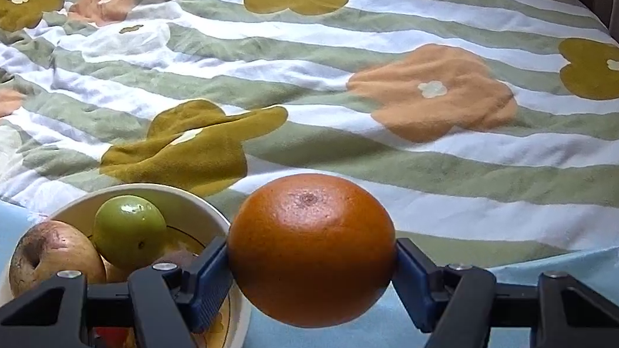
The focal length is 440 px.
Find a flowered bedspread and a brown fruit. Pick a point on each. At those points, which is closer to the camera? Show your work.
Flowered bedspread: pixel (481, 103), depth ≈ 68.1 cm
Brown fruit: pixel (311, 243), depth ≈ 11.7 cm
Comparison: 11.7 < 68.1
Closer: brown fruit
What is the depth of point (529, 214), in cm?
51.1
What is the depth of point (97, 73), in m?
0.876
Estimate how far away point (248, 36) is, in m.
0.907
